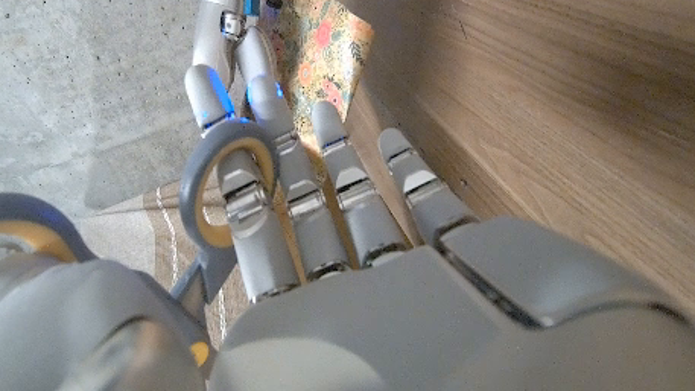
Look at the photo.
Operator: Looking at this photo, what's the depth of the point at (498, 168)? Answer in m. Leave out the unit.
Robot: 0.368
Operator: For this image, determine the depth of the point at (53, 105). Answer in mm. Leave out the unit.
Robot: 762
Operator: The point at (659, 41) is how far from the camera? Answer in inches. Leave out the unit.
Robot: 8.2
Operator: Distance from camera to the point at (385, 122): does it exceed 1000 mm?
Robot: no
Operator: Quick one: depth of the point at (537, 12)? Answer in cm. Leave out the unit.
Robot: 27.1
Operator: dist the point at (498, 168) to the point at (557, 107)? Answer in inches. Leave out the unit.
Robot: 3.7
